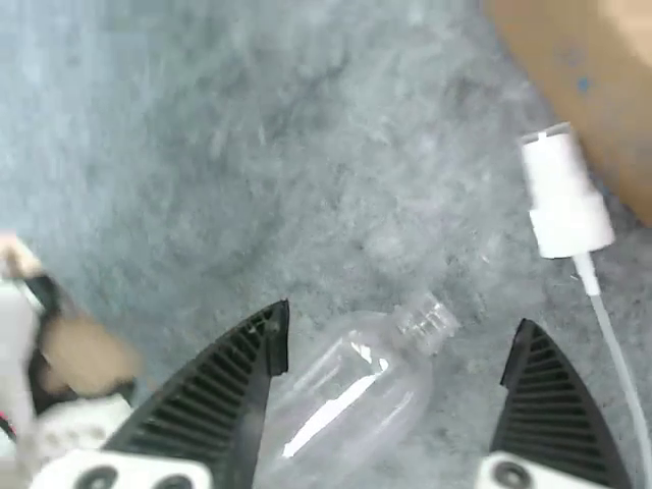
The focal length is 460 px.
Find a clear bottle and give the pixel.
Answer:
(356, 397)

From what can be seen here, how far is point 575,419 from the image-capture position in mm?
90

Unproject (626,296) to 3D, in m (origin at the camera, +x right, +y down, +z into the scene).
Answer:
(0.107, 0.019, 0.170)

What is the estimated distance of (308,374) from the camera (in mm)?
180

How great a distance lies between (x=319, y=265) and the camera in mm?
176

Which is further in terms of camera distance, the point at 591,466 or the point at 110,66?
the point at 110,66

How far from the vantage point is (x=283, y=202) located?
0.174 metres

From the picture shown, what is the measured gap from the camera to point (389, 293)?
0.575 ft

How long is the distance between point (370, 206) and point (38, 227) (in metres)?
0.131

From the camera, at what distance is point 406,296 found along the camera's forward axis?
175 millimetres

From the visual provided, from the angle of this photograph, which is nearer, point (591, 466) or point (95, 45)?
point (591, 466)

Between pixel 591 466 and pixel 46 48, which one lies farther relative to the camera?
pixel 46 48

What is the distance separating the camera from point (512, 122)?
0.165m

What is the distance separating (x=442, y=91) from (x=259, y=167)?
73 millimetres

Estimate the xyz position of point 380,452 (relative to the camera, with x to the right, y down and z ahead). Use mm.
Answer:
(18, 82, 182)

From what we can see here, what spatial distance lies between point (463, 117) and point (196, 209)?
10.6cm

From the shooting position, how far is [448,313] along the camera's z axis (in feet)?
0.573

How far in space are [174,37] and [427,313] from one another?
140 mm
